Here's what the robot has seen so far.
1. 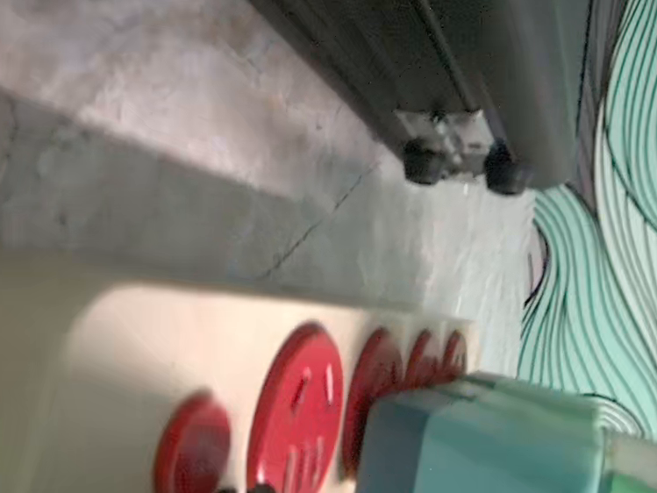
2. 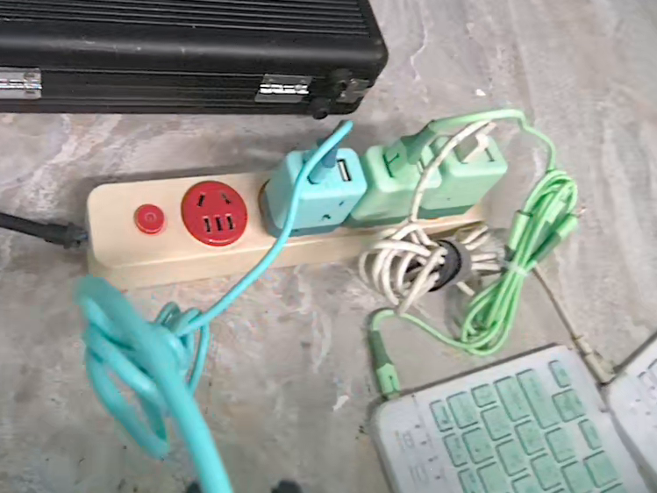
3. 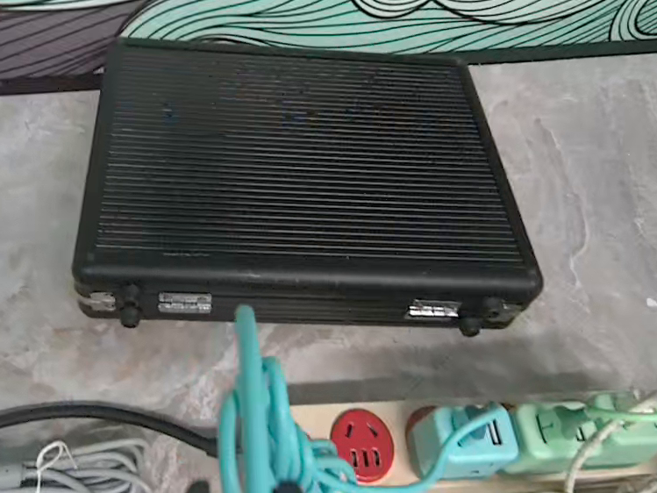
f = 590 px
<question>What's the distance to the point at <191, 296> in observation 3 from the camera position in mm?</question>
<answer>Close to 363 millimeters.</answer>
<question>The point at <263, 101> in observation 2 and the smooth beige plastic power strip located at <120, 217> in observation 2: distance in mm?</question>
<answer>roughly 121 millimeters</answer>
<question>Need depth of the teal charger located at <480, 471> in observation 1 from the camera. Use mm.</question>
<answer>About 135 millimeters from the camera.</answer>
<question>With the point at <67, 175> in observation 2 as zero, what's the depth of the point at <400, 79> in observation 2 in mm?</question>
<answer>By about 138 millimeters.</answer>
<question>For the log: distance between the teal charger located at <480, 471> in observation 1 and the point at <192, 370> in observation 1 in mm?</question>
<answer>Roughly 74 millimeters in a straight line.</answer>
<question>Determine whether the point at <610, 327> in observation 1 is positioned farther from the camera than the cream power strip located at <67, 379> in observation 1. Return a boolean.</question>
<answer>true</answer>
